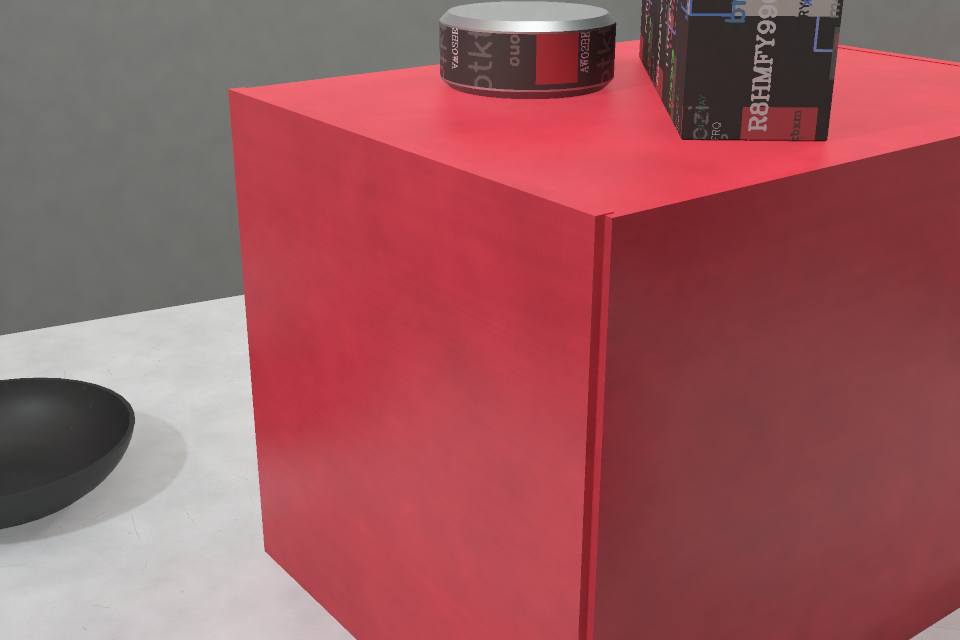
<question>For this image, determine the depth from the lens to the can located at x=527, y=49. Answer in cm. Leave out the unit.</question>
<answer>52.6</answer>
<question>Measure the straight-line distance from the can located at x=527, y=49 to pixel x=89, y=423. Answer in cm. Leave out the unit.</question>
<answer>40.4</answer>
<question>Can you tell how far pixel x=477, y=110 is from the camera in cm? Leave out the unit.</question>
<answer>51.5</answer>
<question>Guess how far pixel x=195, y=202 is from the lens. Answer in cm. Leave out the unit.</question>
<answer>315.8</answer>
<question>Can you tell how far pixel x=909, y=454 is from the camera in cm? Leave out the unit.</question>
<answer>52.5</answer>
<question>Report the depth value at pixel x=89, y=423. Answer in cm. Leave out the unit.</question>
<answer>75.4</answer>
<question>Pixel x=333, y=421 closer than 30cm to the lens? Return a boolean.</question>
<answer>false</answer>
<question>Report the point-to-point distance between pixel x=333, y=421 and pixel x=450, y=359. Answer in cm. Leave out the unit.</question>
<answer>11.5</answer>
